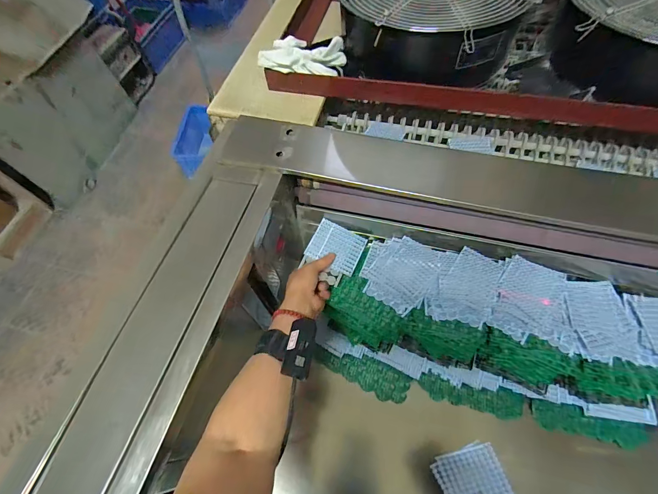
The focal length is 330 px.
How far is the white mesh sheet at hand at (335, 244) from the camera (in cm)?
58.0
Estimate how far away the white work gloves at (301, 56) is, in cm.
56.7
